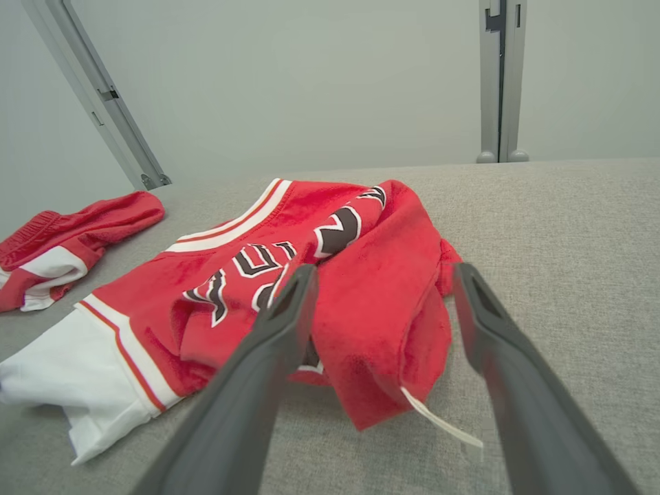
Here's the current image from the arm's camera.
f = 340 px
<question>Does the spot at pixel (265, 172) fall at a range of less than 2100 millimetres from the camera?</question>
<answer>yes</answer>
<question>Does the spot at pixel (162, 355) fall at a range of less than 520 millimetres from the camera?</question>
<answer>yes</answer>
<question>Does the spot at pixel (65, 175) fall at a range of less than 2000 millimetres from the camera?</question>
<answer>yes</answer>
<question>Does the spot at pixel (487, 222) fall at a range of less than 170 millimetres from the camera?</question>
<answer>no</answer>
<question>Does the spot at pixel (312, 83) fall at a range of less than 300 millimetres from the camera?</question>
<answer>no</answer>
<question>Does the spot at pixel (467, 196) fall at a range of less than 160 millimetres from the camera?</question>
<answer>no</answer>
